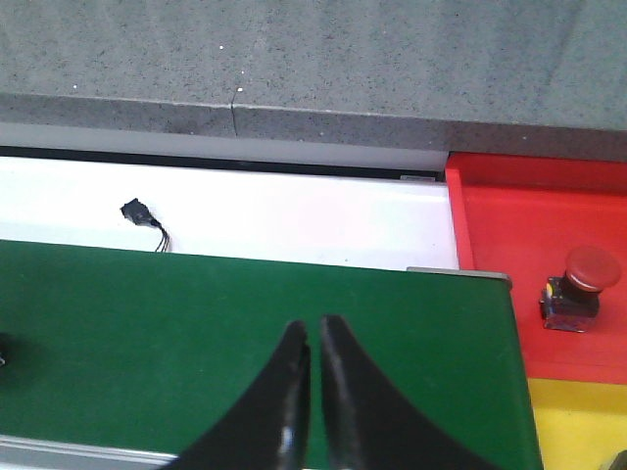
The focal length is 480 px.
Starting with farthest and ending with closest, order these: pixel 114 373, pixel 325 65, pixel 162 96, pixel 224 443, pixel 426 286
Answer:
pixel 325 65 → pixel 162 96 → pixel 426 286 → pixel 114 373 → pixel 224 443

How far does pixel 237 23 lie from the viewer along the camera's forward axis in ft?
1.887

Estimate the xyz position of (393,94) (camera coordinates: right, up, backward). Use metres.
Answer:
(0.076, 0.129, -0.476)

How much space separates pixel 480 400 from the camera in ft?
0.998

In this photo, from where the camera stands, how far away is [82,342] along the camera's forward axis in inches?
13.22

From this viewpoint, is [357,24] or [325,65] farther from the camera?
[357,24]

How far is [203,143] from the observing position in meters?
0.527

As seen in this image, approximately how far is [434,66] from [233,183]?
249 millimetres

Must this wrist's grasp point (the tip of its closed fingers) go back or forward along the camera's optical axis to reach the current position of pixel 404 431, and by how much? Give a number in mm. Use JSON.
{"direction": "back", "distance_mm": 49}

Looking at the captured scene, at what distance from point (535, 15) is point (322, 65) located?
0.275 meters

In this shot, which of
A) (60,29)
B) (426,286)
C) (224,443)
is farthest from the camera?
(60,29)

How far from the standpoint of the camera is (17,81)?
49.6 cm

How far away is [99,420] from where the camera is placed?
0.987ft

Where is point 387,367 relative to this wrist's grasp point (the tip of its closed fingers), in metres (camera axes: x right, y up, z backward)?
(0.046, -0.063, -0.202)

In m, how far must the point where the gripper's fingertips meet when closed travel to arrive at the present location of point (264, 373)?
0.032

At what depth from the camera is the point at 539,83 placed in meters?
0.483

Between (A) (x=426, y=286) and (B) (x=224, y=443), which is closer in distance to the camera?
(B) (x=224, y=443)

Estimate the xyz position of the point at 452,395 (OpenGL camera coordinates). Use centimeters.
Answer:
(8.6, -10.8, -30.7)

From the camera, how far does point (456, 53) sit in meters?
0.524

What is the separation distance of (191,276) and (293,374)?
29.7cm

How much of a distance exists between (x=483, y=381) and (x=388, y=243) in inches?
7.23

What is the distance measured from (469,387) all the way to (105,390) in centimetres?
23.5

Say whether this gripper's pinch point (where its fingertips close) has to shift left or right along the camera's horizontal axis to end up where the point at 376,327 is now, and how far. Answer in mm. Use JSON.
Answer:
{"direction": "right", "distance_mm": 42}

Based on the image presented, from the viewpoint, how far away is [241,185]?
52.7 centimetres

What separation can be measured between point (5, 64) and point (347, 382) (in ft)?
1.926

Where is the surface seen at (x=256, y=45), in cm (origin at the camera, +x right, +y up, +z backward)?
(-6.8, 20.1, -54.0)

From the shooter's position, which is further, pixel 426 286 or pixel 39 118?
pixel 39 118
